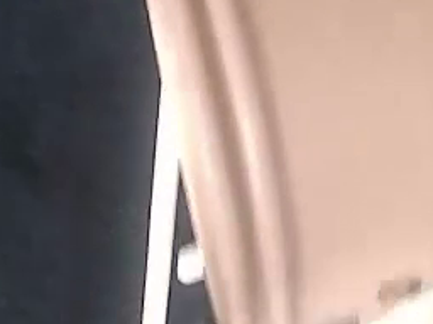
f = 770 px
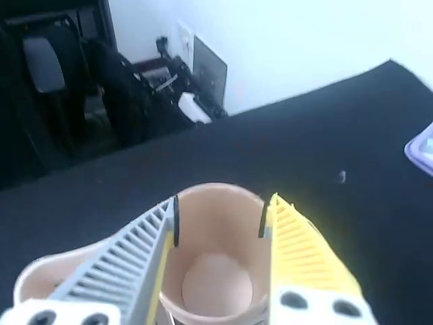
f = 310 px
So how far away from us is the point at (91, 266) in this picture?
Approx. 8.6 centimetres

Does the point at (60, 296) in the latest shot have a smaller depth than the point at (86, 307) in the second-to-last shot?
Yes

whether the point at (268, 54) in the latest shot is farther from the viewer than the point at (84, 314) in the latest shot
Yes

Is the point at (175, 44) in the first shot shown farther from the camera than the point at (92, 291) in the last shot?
Yes

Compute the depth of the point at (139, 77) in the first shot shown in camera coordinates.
Approx. 17.2 centimetres

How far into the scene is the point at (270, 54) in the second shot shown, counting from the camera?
Approx. 69.1 centimetres

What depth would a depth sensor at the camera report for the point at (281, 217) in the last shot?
Approx. 11.0 centimetres

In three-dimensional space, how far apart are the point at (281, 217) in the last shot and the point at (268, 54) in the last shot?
Approx. 64.9 centimetres

